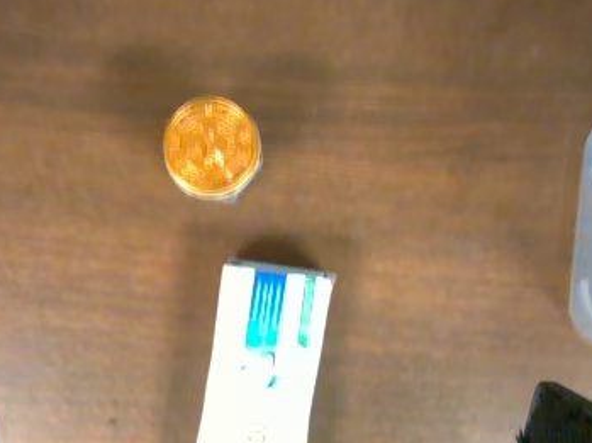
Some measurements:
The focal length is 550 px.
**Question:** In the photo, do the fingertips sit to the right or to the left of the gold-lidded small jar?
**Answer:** right

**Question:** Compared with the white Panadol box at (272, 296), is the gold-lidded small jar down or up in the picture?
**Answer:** up

